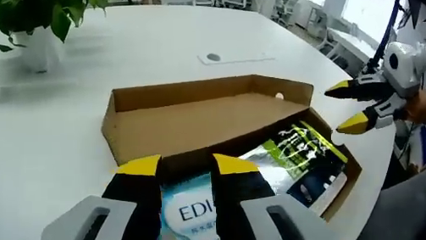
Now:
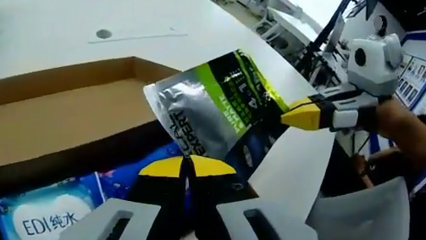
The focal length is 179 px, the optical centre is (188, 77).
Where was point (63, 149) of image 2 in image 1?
[246, 131]
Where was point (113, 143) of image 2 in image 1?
[271, 129]
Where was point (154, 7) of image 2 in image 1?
[242, 35]
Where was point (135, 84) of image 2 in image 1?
[258, 96]
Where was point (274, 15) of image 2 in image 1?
[334, 35]
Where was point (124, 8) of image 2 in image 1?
[219, 35]
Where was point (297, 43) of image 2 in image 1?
[357, 62]
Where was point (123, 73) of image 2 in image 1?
[246, 87]
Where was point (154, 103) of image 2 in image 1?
moved
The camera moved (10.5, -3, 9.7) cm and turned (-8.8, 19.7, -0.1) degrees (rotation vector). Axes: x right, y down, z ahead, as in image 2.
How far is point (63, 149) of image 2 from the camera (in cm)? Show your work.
In image 1: (246, 131)
Lens distortion: too large to triangulate
Estimated depth: about 11.6 cm
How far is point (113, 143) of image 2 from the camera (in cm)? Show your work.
In image 1: (271, 129)
Lens distortion: too large to triangulate
Estimated depth: about 15.7 cm
